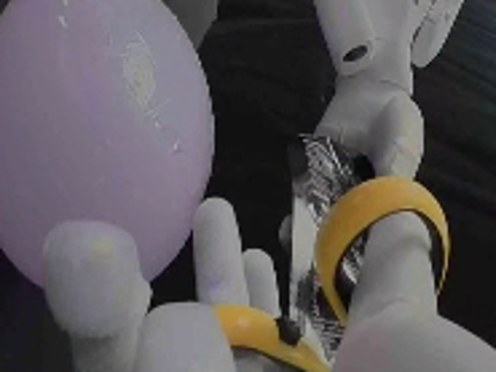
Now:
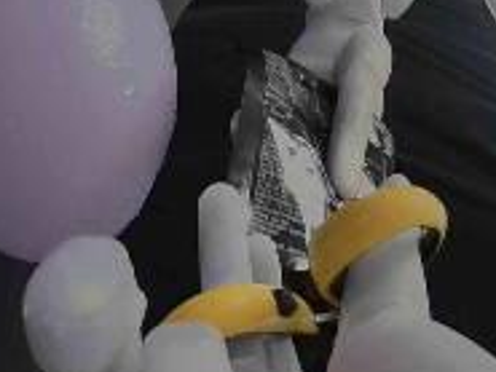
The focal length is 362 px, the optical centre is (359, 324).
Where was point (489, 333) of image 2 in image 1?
out of view
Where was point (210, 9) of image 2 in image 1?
[230, 22]
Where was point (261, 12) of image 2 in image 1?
[280, 24]
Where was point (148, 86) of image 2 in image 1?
[188, 139]
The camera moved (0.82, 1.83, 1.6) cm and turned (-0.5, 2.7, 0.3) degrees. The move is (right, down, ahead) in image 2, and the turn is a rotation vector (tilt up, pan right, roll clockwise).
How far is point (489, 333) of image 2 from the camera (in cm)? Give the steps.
Match in image 1: out of view, so can't triangulate
Estimated depth: about 100.8 cm
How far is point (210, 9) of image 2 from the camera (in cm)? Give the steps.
Match in image 1: (230, 22)
Lens distortion: too large to triangulate
Estimated depth: about 109.3 cm
